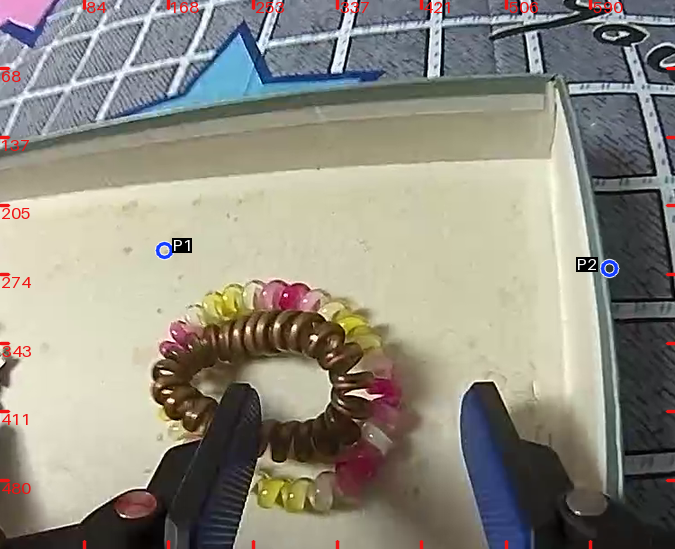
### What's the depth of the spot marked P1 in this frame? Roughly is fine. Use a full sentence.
Relative to the camera, the spot marked P1 sits at a depth of 7 in.

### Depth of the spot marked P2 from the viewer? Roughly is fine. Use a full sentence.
The spot marked P2 appears at a camera distance of 6 in.

